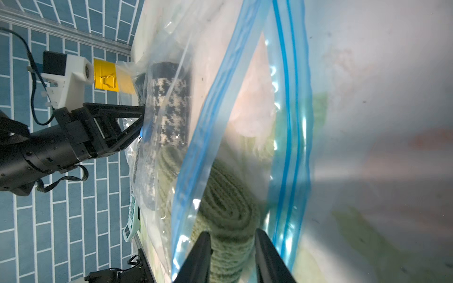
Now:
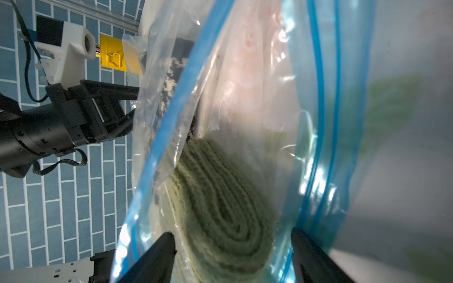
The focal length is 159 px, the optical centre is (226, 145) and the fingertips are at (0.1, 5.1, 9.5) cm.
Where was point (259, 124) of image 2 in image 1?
[235, 132]
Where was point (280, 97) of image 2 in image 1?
[249, 110]
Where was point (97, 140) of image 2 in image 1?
[98, 154]
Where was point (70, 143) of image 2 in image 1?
[74, 159]
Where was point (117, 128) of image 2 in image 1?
[116, 143]
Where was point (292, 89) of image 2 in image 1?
[257, 104]
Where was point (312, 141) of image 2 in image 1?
[273, 142]
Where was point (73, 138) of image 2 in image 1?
[77, 154]
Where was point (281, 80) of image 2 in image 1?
[250, 97]
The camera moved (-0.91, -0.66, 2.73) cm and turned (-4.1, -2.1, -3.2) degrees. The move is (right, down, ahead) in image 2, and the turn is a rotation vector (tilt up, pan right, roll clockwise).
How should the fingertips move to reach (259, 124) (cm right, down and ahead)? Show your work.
Same point in image 1: (235, 132)
Lens distortion: small
Without the rotation = (235, 132) rotated by (4.1, 2.1, 3.2) degrees = (242, 121)
Shift in x = 242 − 259 = -17 px
Pixels from centre = 242 − 226 = 16 px
Depth = (focal length × move right − pixels from centre × move ahead) ÷ shift = (159 × (-0.91) − 16 × 2.73) ÷ (-17) = (-144.69 − 43.68) ÷ (-17) = -188.37 ÷ (-17) = 11.1 cm
Right of the camera = (x − centre x) × depth ÷ focal length = (259 − 226) × 11.1 ÷ 159 = 2.3 cm
Down from the camera = (y − centre y) × depth ÷ focal length = (124 − 145) × 11.1 ÷ 159 = -1.5 cm
Offset = (right, down, depth) − fingertips = (2.3, -1.5, 11.1) − (0.1, 5.1, 9.5) = (2.2, -6.6, 1.6) cm
Between the fingers? no
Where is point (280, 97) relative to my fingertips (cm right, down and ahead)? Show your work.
Same point in image 1: (249, 110)
Lens distortion: small
Without the rotation = (249, 110) rotated by (4.1, 2.1, 3.2) degrees = (258, 99)
Shift in x = 258 − 280 = -22 px
Pixels from centre = 258 − 226 = 32 px
Depth = (focal length × move right − pixels from centre × move ahead) ÷ shift = (159 × (-0.91) − 32 × 2.73) ÷ (-22) = (-144.69 − 87.36) ÷ (-22) = -232.05 ÷ (-22) = 10.5 cm
Right of the camera ≈ 3.5 cm
Down from the camera ≈ -3.0 cm
Offset = (right, down, depth) − fingertips = (3.5, -3.0, 10.5) − (0.1, 5.1, 9.5) = (3.4, -8.1, 1.0) cm
Between the fingers? no
